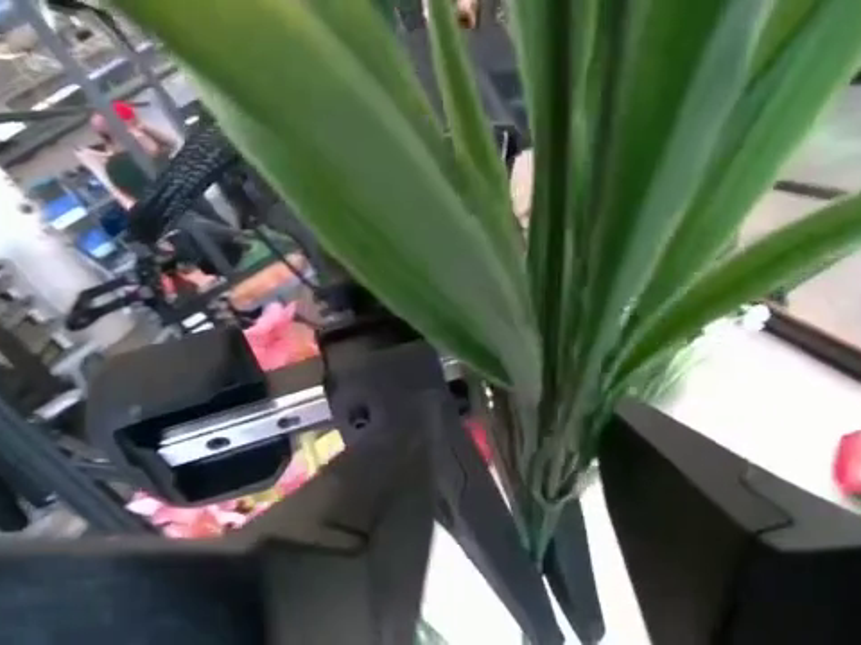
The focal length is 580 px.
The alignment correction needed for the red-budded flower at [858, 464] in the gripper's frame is 282mm to the right and 191mm down.
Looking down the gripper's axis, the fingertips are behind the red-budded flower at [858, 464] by 258mm.
